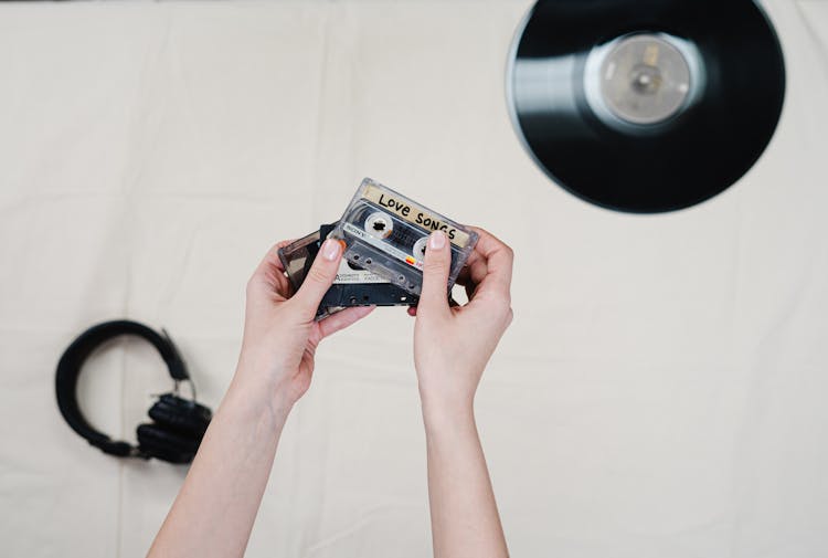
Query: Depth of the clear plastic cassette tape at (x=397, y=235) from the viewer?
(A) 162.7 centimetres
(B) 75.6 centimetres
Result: (B) 75.6 centimetres
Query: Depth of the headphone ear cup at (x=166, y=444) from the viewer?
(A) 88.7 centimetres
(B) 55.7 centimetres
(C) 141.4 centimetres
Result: (A) 88.7 centimetres
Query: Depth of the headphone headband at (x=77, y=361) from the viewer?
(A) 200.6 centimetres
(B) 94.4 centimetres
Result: (B) 94.4 centimetres
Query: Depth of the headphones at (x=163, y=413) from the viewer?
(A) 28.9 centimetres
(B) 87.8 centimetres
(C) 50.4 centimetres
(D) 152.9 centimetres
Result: (B) 87.8 centimetres
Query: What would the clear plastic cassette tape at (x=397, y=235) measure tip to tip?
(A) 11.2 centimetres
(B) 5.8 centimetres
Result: (A) 11.2 centimetres
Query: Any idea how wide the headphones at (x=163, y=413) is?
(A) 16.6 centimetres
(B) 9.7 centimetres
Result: (A) 16.6 centimetres
